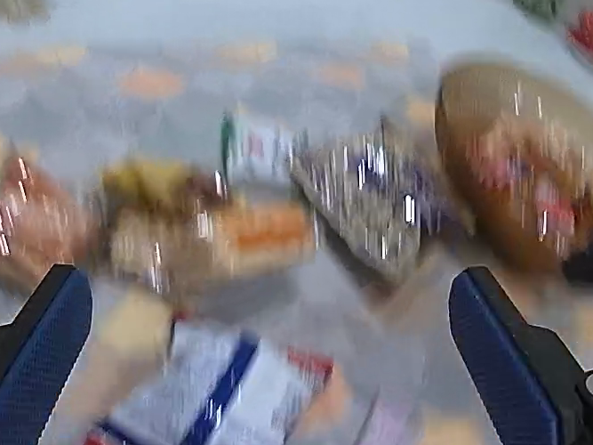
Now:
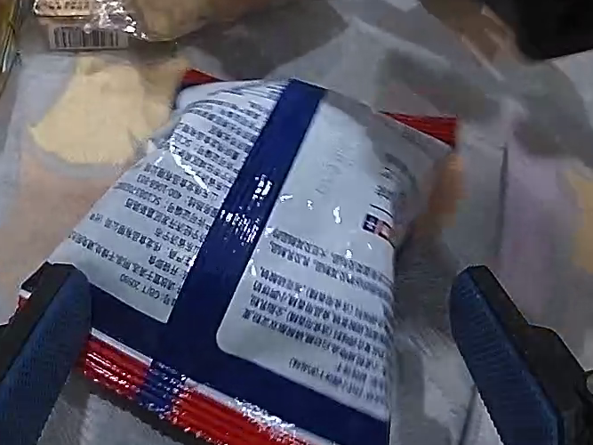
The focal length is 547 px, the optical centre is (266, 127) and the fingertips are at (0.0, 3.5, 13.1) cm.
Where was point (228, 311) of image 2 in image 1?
out of view
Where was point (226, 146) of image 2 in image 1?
[210, 371]
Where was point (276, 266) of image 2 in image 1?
[228, 434]
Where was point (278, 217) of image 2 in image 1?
[231, 408]
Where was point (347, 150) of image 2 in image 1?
[269, 382]
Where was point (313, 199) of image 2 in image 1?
[249, 401]
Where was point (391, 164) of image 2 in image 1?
[292, 393]
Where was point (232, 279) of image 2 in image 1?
[206, 437]
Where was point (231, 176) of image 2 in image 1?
[211, 386]
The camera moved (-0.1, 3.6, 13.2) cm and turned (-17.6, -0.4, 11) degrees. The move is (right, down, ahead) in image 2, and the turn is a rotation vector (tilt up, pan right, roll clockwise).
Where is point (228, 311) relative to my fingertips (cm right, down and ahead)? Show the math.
In image 1: out of view, so can't triangulate
Depth ≈ 11.2 cm
Right of the camera = (x − centre x) × depth ÷ focal length = (228 − 266) × 11.2 ÷ 547 = -0.8 cm
Down from the camera = (y − centre y) × depth ÷ focal length = (311 − 127) × 11.2 ÷ 547 = 3.8 cm
Offset = (right, down, depth) − fingertips = (-0.8, 3.8, 11.2) − (0.0, 3.5, 13.1) = (-0.8, 0.3, -1.9) cm
Between the fingers? yes
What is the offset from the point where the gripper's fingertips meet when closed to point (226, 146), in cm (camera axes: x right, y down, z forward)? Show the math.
In image 1: (210, 371)
Lens distortion: too large to triangulate
Depth ≈ 12.7 cm
Right of the camera = (x − centre x) × depth ÷ focal length = (226 − 266) × 12.7 ÷ 547 = -0.9 cm
Down from the camera = (y − centre y) × depth ÷ focal length = (146 − 127) × 12.7 ÷ 547 = 0.4 cm
Offset = (right, down, depth) − fingertips = (-0.9, 0.4, 12.7) − (0.0, 3.5, 13.1) = (-0.9, -3.1, -0.4) cm
Between the fingers? no
